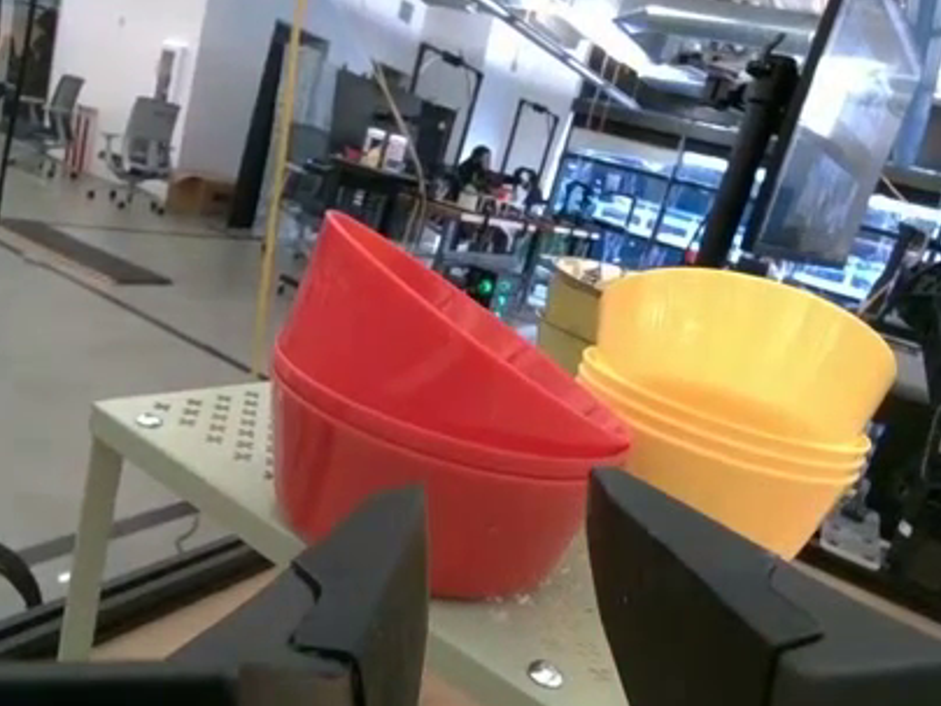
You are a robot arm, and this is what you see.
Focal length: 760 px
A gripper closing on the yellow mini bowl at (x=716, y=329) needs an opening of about 43 mm.
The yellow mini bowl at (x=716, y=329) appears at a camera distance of 272 mm.
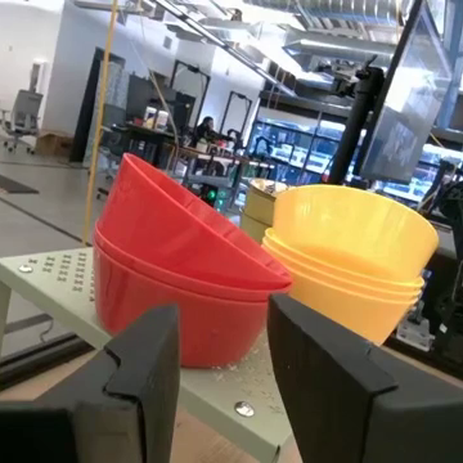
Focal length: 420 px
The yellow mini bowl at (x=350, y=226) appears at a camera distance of 265 mm.
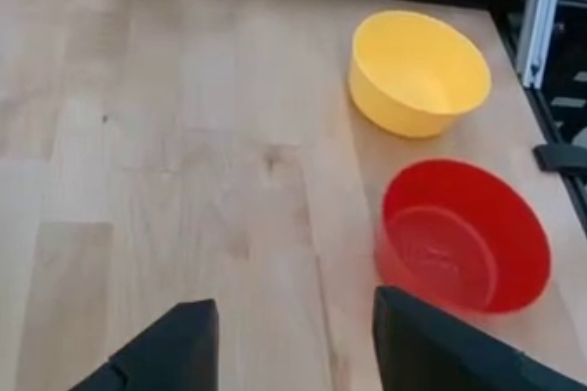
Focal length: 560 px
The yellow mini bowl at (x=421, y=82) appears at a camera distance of 504 mm.
